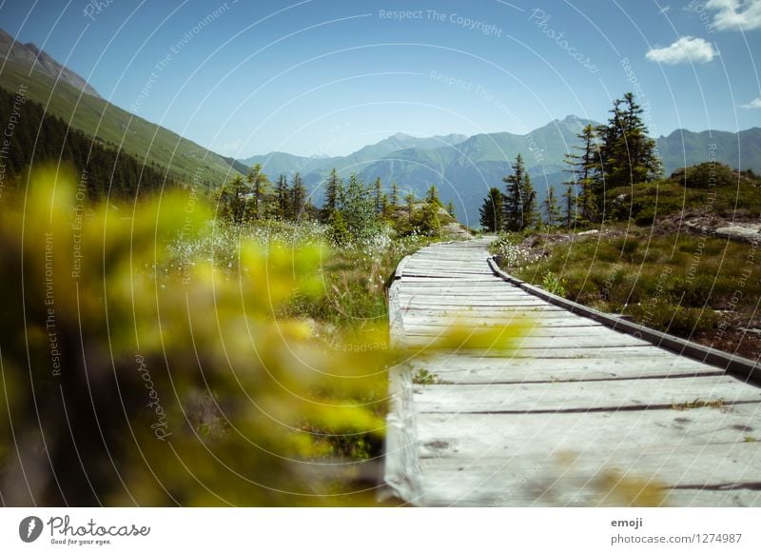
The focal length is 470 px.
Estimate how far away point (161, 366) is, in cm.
62.1
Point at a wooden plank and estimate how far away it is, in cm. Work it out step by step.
Pixel: (556, 369)
Endpoints: (413, 366), (718, 369)
Apparent span = sqrt((718 - 413)^2 + (369 - 366)^2) = 305 px
Physical span: about 110.0 cm
Depth = focal length * physical span / apparent span = 470 * 110.0 / 305 = 169.5 cm
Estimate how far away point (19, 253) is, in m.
0.616
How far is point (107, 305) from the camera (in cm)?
61.3
